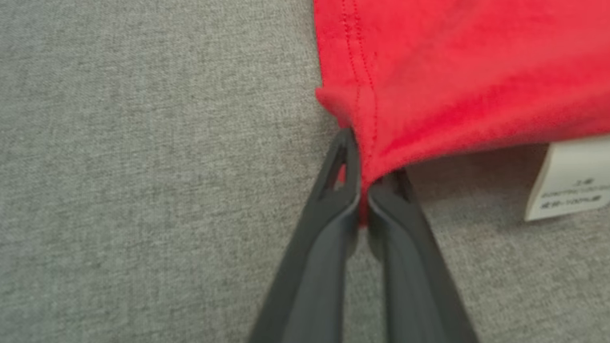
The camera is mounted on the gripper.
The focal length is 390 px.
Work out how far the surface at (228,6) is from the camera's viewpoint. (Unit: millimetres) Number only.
161
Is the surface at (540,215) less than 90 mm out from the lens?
no
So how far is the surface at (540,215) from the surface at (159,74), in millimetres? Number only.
134
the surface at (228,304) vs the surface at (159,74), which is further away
surface at (159,74)
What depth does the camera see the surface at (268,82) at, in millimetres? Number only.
142
